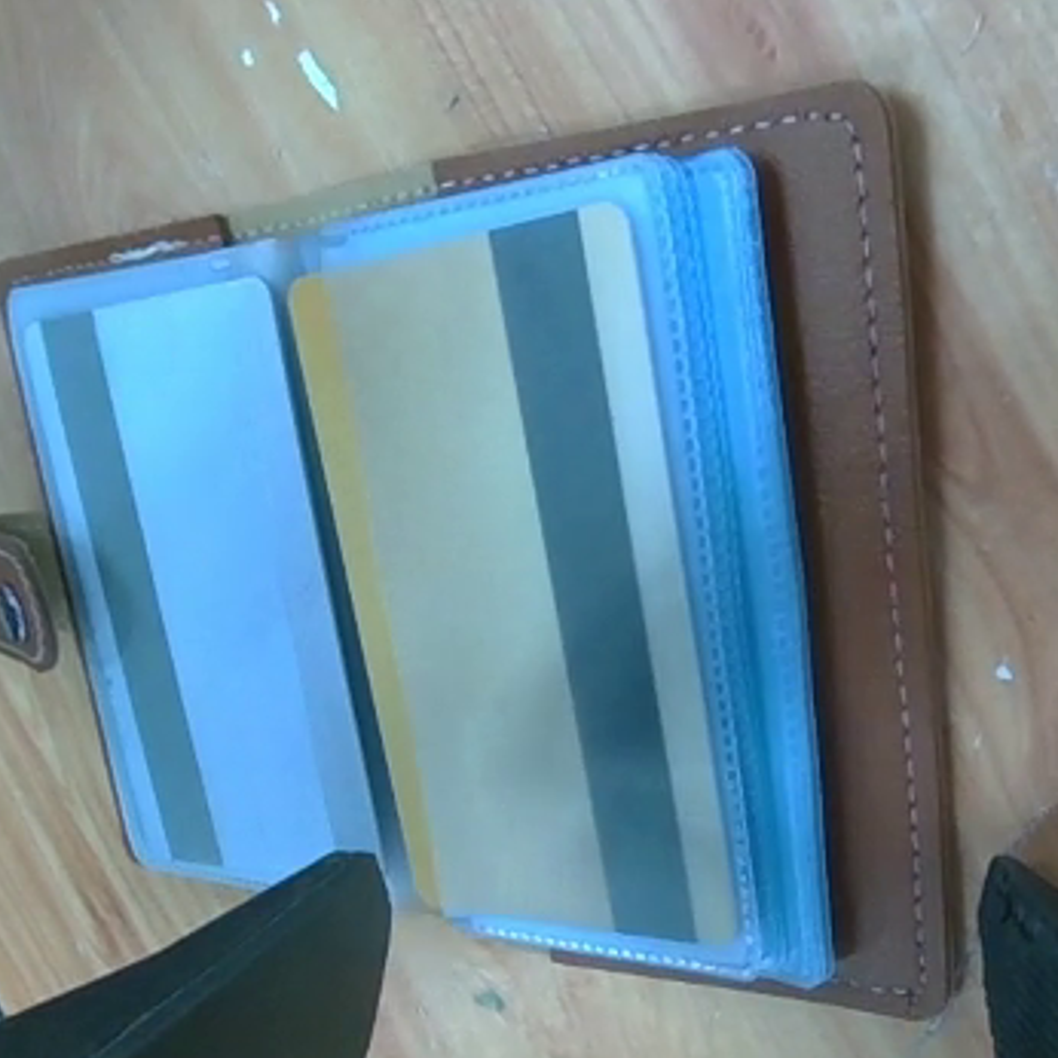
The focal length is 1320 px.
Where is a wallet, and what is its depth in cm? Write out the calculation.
Position in the image: (451, 610)
Opposite edges: (435, 164), (586, 960)
Size in the image = √((586 - 435)² + (960 - 164)²) = 810 px
Physical size ≈ 10.1 cm
Distance from the camera = focal length · physical size / size in the image = 1320 · 10.1 / 810 = 16.5 cm
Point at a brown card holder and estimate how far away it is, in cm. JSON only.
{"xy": [817, 139], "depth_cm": 13.5}
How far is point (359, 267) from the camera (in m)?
0.16
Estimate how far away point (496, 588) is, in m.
0.16
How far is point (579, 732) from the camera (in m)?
0.16
